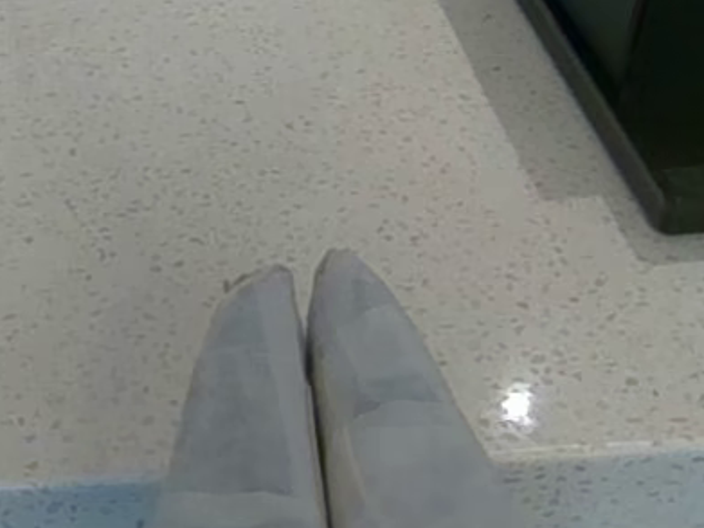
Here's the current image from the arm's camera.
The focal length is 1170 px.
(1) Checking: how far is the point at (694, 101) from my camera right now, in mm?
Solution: 435 mm
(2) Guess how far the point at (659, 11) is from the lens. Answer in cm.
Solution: 41 cm
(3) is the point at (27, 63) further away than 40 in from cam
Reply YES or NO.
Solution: NO
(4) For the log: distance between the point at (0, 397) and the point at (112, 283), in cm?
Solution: 6 cm
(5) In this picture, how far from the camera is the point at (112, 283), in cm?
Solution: 36 cm
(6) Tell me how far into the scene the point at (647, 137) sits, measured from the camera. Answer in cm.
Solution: 43 cm
